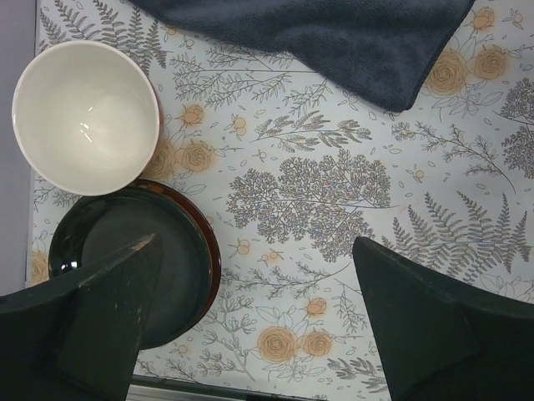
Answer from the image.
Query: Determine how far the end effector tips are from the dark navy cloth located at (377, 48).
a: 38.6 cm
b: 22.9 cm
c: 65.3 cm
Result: b
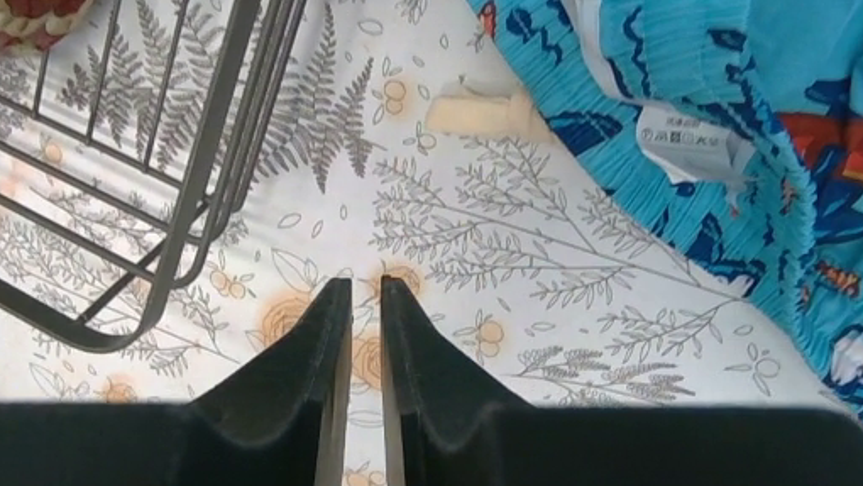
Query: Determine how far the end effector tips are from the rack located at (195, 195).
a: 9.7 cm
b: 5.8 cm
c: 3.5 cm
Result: b
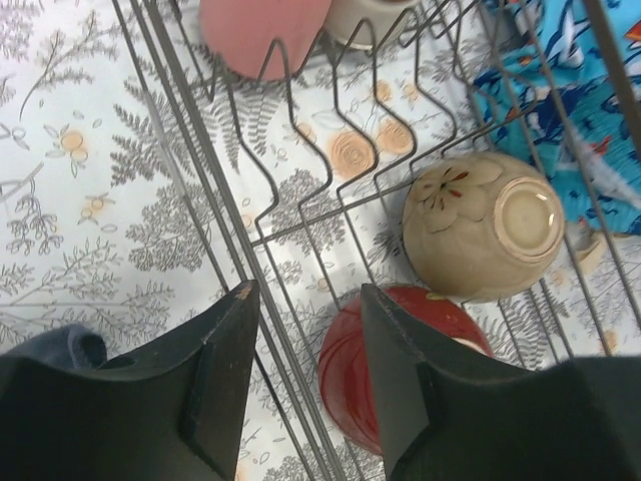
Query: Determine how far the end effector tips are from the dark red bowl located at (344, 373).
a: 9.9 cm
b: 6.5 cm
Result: a
